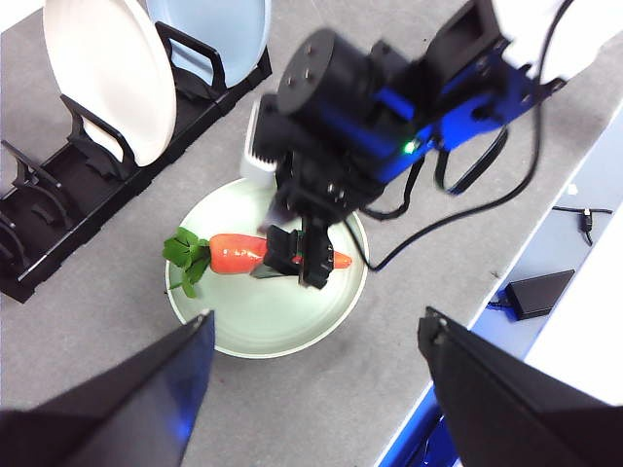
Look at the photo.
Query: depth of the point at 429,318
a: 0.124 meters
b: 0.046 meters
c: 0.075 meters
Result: a
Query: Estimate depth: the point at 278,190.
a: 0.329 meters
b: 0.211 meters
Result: a
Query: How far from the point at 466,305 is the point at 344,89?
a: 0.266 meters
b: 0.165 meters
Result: a
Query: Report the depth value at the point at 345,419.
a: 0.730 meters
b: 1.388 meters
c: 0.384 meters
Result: c
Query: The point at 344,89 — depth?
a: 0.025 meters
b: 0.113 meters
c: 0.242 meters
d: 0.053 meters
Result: c
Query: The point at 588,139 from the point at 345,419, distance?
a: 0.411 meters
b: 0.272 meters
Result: a
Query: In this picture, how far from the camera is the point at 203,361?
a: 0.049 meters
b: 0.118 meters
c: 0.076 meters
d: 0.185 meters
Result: b
